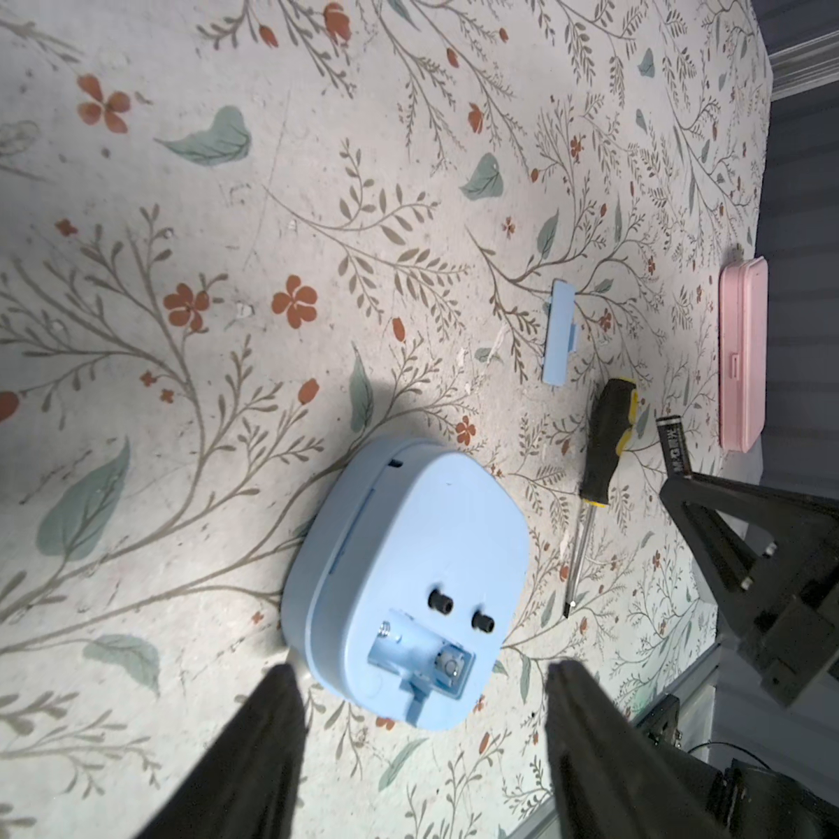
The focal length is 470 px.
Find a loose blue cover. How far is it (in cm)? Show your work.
Position in the image: (561, 333)
Endpoints: (555, 385), (566, 282)
Size in the image = √((566 - 555)² + (385 - 282)²) = 104 px
True size ≈ 5.8 cm
Depth = focal length × true size / size in the image = 470 × 5.8 / 104 = 26.2 cm
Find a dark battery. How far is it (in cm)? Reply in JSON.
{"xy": [671, 447], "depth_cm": 27.2}
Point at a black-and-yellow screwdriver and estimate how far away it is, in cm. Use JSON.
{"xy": [606, 443], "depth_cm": 30.1}
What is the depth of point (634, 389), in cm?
30.7
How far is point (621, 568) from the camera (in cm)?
37.7
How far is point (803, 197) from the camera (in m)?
0.61
